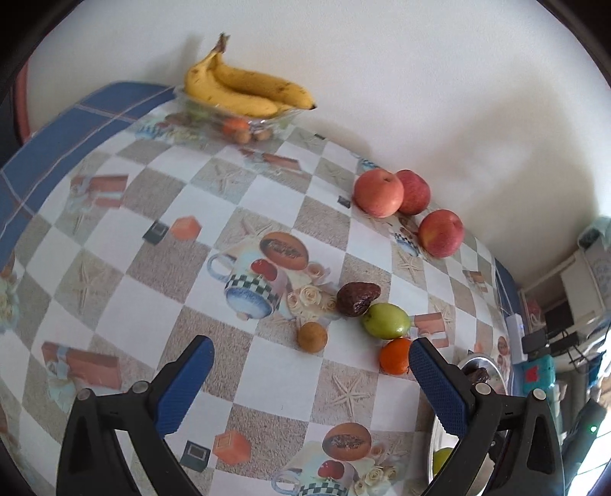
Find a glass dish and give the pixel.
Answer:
(267, 122)

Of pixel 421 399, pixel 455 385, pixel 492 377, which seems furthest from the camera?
pixel 492 377

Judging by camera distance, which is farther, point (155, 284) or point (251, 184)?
point (251, 184)

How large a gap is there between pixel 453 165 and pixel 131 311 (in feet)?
1.809

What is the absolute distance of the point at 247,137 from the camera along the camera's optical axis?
0.291 m

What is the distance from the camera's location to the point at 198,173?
244mm

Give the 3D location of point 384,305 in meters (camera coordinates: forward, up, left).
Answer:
(0.223, -0.036, -0.075)

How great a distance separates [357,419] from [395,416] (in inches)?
1.97

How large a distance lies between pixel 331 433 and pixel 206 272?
0.610ft

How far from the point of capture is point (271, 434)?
0.155m

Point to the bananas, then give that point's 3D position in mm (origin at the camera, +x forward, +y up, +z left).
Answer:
(244, 90), at (267, 267, 96)

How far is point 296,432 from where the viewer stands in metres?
0.164

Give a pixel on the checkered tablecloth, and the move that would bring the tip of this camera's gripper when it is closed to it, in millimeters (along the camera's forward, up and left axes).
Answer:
[115, 298], offset (21, 9, 169)

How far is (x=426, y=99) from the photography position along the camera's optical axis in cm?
29.2

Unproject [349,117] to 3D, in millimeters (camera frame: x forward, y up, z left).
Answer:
(361, 277, -74)

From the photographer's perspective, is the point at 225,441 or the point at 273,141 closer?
the point at 225,441

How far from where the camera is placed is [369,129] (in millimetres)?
371

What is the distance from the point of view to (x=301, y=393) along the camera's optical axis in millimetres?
183

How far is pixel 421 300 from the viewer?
0.936 ft

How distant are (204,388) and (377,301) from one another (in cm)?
19.9
